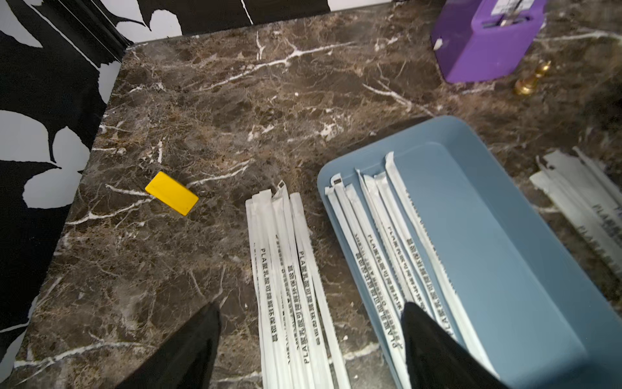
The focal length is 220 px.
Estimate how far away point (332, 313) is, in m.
0.24
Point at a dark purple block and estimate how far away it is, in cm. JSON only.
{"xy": [480, 53], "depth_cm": 28.2}
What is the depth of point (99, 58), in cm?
44.2
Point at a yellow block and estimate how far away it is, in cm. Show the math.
Location: (163, 188)
Edge pixels: (165, 203), (178, 183)
Size in the image = √((178 - 165)² + (203 - 183)²) = 24 px
Physical size ≈ 3.1 cm
Distance from the camera = focal length × physical size / size in the image = 220 × 3.1 / 24 = 28.4 cm
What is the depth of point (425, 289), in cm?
22.6
